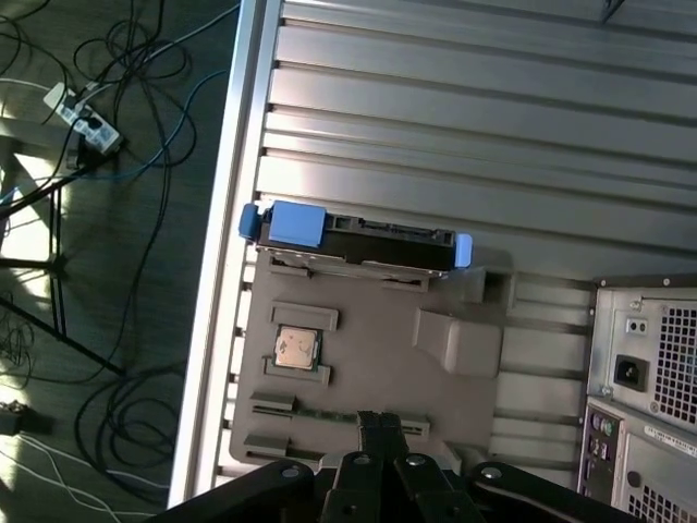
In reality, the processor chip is 3.6 centimeters wide.
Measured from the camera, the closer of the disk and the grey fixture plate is the disk.
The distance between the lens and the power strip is 117.0 centimeters.
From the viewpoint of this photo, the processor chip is 35.7 centimeters away.
